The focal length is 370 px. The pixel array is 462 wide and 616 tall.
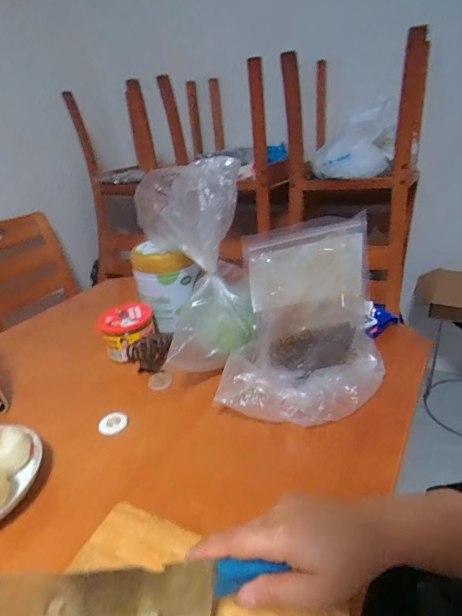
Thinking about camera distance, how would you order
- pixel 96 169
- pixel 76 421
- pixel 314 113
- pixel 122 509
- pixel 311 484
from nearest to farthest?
1. pixel 122 509
2. pixel 311 484
3. pixel 76 421
4. pixel 314 113
5. pixel 96 169

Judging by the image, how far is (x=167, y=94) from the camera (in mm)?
1273

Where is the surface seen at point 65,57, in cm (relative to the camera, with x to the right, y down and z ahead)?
(-69.2, -104.9, 156.8)

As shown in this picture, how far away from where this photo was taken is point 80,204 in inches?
64.97

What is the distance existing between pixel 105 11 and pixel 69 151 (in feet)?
1.66

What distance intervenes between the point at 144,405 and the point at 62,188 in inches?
52.65

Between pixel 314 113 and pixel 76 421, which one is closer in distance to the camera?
pixel 76 421

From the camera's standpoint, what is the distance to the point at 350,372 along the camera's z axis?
0.55 m

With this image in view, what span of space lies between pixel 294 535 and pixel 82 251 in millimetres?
1705

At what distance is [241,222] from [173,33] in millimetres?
658

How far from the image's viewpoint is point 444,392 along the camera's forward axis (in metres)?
1.48

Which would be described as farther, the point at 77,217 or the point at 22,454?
the point at 77,217

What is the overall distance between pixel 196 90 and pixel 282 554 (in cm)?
163.6

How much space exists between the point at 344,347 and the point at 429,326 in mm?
1104

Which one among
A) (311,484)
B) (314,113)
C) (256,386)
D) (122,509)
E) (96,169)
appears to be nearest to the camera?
(122,509)

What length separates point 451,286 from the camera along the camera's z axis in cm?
135.4

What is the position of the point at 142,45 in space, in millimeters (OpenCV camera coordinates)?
(-324, -963, 1374)

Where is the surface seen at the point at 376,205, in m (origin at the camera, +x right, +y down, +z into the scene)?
(0.501, -0.350, 1.287)

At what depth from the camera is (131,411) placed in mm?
580

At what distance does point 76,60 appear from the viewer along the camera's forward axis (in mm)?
1575

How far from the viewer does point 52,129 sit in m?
1.46

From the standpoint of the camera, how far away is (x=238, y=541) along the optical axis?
0.26m

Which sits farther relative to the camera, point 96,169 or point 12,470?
point 96,169
